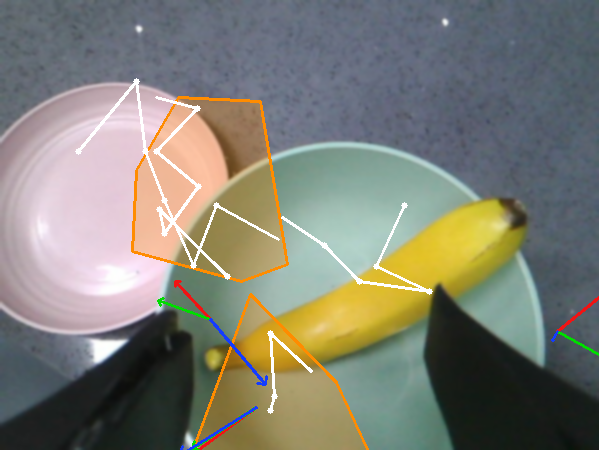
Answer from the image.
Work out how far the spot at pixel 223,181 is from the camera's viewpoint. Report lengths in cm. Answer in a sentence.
The spot at pixel 223,181 is at a depth of 34.4cm.
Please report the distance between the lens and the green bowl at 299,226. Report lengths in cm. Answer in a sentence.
The distance from the camera to the green bowl at 299,226 comes out to 31.9cm.
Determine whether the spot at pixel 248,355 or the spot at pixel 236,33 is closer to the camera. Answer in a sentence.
Measured from the camera, the closer of the spot at pixel 248,355 and the spot at pixel 236,33 is the spot at pixel 248,355.
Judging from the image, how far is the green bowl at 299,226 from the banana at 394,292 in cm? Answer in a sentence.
From the green bowl at 299,226 to the banana at 394,292 it is 8.6cm.
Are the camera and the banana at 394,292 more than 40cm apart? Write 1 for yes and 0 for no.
0
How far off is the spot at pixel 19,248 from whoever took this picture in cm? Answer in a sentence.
In this image, the depth of the spot at pixel 19,248 is roughly 35.6cm.
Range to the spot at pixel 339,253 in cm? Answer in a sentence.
Along the camera's viewing axis, the spot at pixel 339,253 is 33.0cm out.
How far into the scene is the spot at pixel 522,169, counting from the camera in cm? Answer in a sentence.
The z-distance from the camera to the spot at pixel 522,169 is 36.3cm.
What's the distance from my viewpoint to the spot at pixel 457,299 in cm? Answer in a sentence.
From where the picture was taken, the spot at pixel 457,299 is about 29.3cm away.
